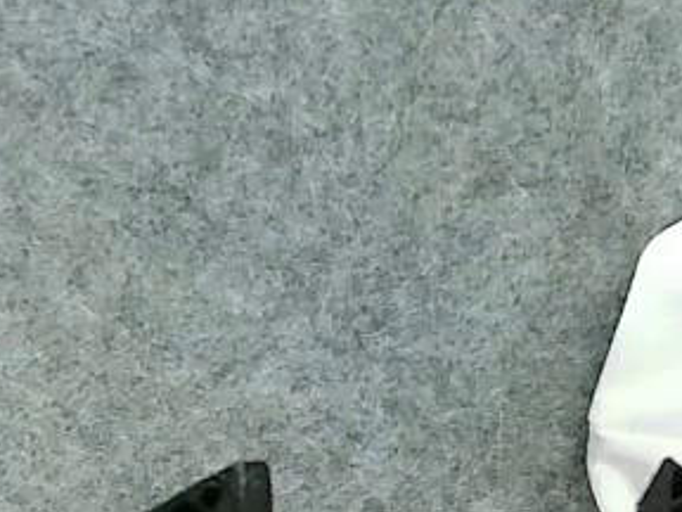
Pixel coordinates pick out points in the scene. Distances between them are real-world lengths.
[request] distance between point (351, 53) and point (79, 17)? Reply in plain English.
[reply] Somewhere around 49 millimetres.
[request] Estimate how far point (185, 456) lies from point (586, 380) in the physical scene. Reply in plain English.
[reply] Straight line: 78 millimetres.
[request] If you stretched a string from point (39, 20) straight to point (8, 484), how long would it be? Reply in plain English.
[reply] 89 millimetres
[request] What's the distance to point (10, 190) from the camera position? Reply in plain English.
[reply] It's about 198 millimetres away.
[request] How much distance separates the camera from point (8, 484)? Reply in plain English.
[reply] 209 millimetres.
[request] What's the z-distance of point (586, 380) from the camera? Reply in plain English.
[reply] Approximately 203 millimetres.
